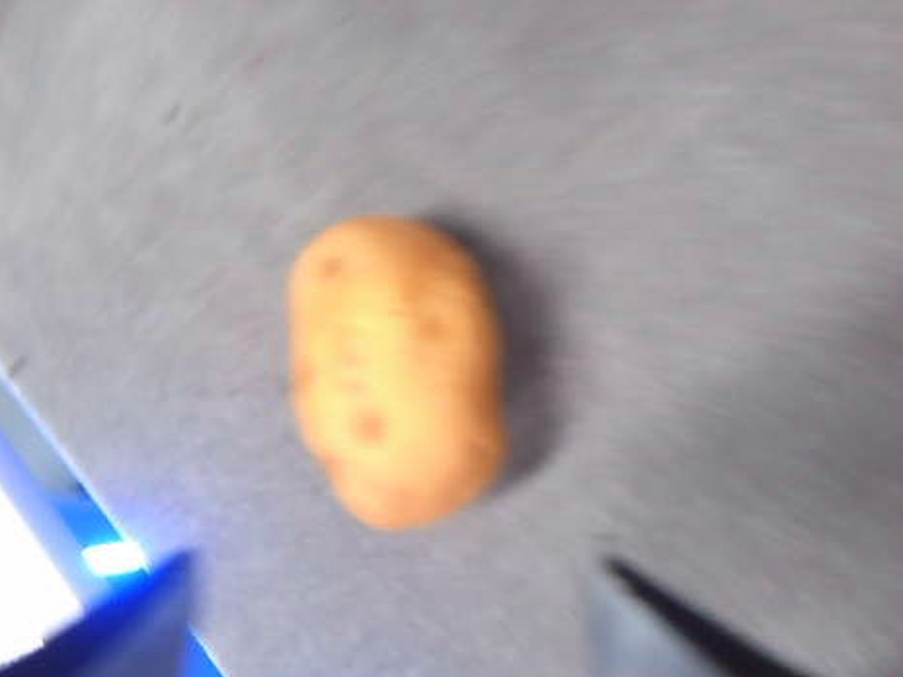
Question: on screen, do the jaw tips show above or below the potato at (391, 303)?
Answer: below

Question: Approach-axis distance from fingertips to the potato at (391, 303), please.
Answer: 4.9 in

